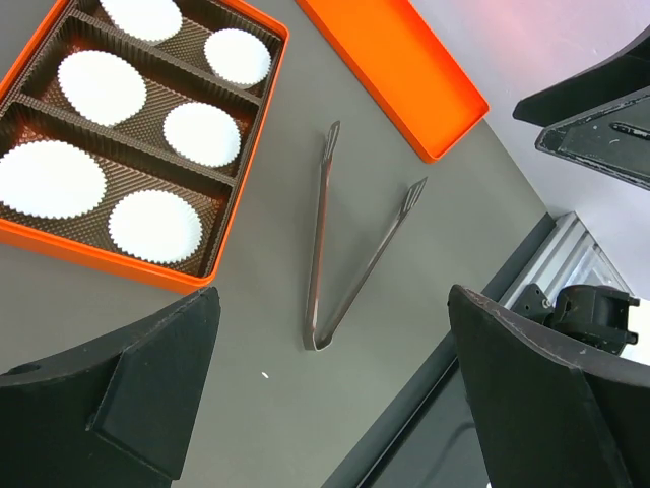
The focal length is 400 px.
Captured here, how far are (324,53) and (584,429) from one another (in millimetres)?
575

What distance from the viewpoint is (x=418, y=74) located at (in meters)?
0.634

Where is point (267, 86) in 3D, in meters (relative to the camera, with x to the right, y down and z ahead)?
(-0.068, -0.171, 0.428)

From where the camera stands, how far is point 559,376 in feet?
0.249

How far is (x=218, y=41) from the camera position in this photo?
0.442 m

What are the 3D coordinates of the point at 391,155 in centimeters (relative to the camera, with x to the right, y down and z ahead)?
(8.6, -12.5, 55.6)

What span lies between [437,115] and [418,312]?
1.057 feet

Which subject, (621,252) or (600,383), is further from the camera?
(621,252)

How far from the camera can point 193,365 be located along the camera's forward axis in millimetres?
123

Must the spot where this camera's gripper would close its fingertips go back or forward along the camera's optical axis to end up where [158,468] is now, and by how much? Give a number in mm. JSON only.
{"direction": "back", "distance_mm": 49}

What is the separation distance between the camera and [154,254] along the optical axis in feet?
1.117

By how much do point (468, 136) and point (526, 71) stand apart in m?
0.145

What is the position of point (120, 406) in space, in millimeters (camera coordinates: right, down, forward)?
(-44, 34, 83)

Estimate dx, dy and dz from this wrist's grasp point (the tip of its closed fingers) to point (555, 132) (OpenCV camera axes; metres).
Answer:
(0.122, -0.080, 0.065)

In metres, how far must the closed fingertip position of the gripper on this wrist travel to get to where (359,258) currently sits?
0.333

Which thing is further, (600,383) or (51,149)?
(51,149)

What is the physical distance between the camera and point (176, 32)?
1.395 feet

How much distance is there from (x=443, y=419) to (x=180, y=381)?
426 mm

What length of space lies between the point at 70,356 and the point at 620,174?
253mm

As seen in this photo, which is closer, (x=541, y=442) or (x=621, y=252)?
(x=541, y=442)

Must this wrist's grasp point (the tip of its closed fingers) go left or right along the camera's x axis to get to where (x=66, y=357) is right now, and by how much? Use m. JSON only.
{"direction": "left", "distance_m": 0.057}

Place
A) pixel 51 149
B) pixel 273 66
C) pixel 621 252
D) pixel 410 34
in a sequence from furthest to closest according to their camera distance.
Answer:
pixel 621 252 → pixel 410 34 → pixel 273 66 → pixel 51 149

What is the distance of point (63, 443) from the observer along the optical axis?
0.066 metres

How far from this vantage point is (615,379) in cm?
6.5

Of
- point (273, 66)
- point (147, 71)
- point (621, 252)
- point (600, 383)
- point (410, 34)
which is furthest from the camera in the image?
point (621, 252)

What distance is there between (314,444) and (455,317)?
0.310 meters

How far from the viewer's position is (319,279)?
0.442 metres
